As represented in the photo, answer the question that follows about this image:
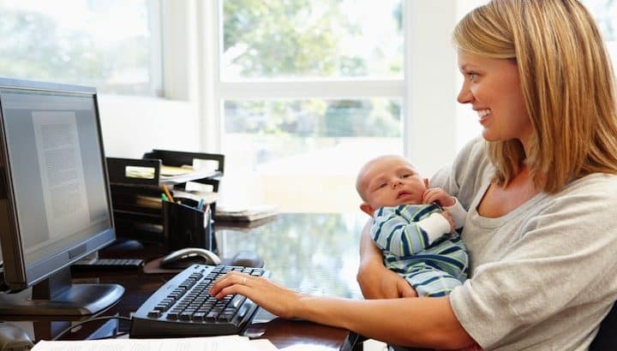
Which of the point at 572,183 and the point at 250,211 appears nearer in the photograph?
the point at 572,183

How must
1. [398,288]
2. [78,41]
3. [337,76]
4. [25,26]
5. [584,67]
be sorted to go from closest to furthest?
[584,67] → [398,288] → [25,26] → [78,41] → [337,76]

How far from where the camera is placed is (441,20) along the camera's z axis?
3.03m

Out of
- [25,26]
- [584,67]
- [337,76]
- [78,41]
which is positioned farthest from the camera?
[337,76]

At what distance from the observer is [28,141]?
1.13 m

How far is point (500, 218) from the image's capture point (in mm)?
1260

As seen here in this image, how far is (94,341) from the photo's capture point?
3.33 feet

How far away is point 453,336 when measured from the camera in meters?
1.07

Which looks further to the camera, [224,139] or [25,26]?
[224,139]

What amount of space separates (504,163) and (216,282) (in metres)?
0.67

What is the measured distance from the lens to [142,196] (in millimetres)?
1909

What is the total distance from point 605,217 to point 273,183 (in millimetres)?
2510

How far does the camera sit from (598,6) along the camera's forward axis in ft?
10.1

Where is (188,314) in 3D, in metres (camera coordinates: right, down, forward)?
(-0.21, 0.24, 1.07)

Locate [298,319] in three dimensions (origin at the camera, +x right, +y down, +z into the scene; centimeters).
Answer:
(-2, 27, 119)

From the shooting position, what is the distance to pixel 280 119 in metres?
3.38

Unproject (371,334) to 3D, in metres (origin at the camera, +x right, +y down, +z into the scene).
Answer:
(0.11, 0.28, 1.11)

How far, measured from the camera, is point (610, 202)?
3.34ft

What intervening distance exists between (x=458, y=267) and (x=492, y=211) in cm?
14

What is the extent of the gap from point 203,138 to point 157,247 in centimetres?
153

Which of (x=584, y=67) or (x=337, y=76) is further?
(x=337, y=76)

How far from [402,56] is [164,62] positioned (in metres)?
1.22

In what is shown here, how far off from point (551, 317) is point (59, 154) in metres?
0.99
